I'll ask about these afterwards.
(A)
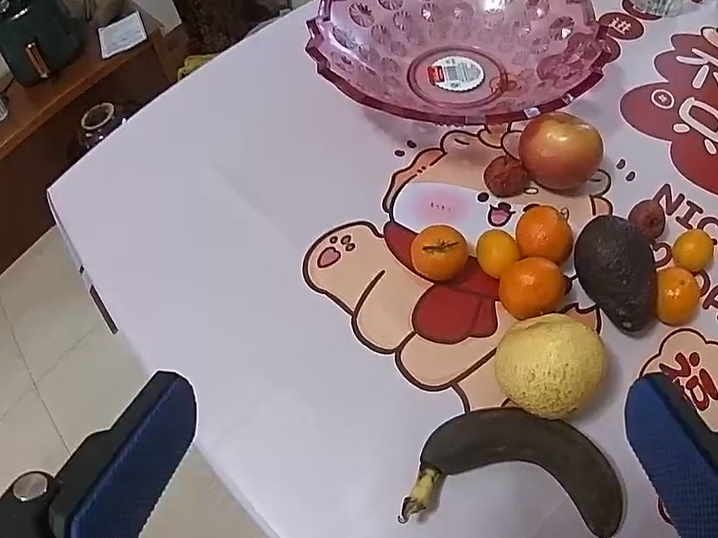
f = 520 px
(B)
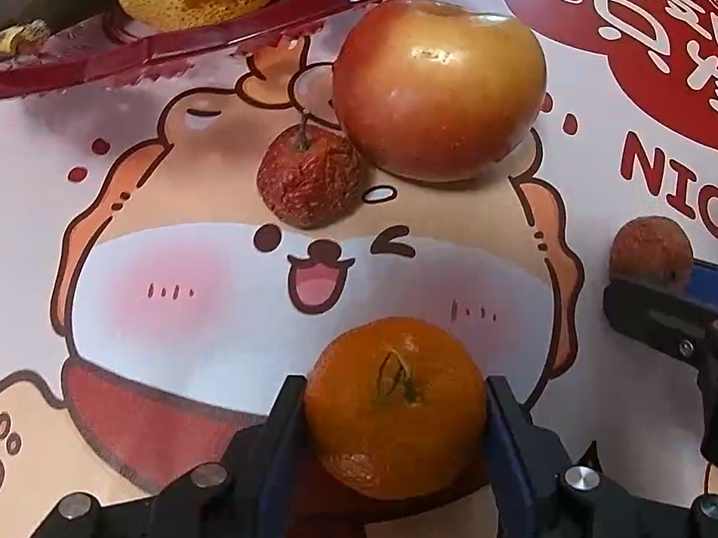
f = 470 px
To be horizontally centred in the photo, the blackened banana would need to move right.
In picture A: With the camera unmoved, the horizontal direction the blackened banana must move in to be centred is left.
